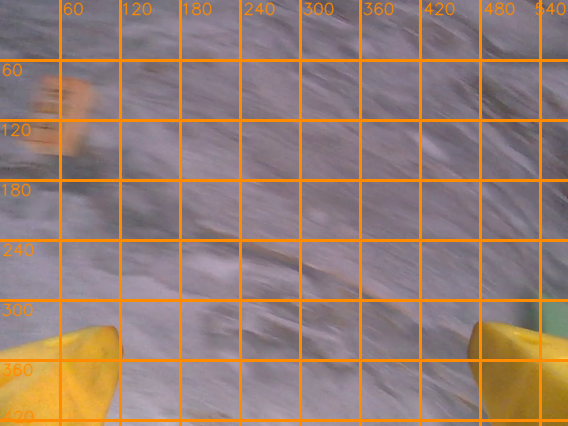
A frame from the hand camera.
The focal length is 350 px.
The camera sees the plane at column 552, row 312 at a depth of 10 inches.
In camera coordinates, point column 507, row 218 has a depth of 11 inches.
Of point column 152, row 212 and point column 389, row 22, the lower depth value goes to point column 152, row 212.
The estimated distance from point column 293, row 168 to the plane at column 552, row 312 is 9 inches.
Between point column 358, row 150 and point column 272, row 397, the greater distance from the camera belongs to point column 358, row 150.
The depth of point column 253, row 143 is 11 inches.
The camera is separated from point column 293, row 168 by 11 inches.
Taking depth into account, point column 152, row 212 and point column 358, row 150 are 7 inches apart.
